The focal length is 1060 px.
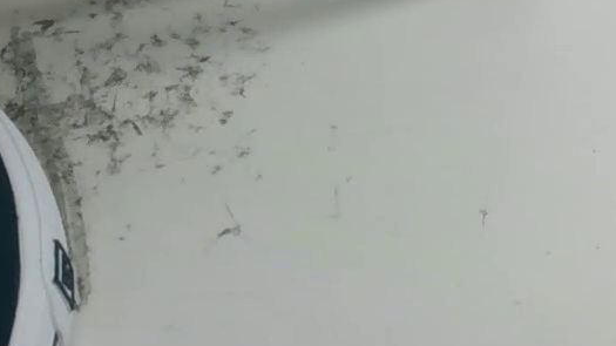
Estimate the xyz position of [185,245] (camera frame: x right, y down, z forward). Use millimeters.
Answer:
(-37, 22, 320)

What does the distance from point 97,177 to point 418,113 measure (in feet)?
0.351

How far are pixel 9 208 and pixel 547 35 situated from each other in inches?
7.49

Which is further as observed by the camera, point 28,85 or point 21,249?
point 28,85

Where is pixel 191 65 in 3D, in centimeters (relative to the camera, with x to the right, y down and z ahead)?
(-4.2, -3.9, 38.5)

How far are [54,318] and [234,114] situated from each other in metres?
0.100

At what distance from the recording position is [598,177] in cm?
31.8

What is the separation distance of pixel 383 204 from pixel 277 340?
0.058m

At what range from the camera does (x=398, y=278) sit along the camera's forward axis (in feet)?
0.984

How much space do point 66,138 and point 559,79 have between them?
0.546ft

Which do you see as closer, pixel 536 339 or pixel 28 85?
pixel 536 339

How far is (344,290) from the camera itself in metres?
0.300

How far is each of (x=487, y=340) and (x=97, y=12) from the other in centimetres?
21.7

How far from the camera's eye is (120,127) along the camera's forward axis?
365 millimetres

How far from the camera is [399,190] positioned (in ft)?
1.066

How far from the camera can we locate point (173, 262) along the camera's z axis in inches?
12.45

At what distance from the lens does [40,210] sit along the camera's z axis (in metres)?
0.299

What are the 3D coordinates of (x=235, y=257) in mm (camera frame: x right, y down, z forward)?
(-22, 25, 314)

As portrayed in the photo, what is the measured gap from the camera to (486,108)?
0.346m

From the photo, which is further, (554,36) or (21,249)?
(554,36)

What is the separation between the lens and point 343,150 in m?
0.342
